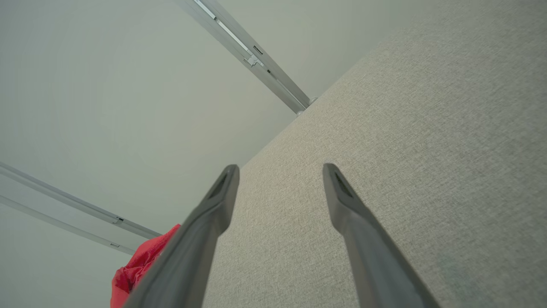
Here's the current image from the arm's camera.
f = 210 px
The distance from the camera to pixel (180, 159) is 87 cm.
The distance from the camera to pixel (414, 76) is 26 cm.
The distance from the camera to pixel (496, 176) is 14 cm.
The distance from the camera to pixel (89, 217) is 96 cm.
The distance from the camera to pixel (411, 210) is 17 cm.
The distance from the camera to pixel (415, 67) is 26 cm.
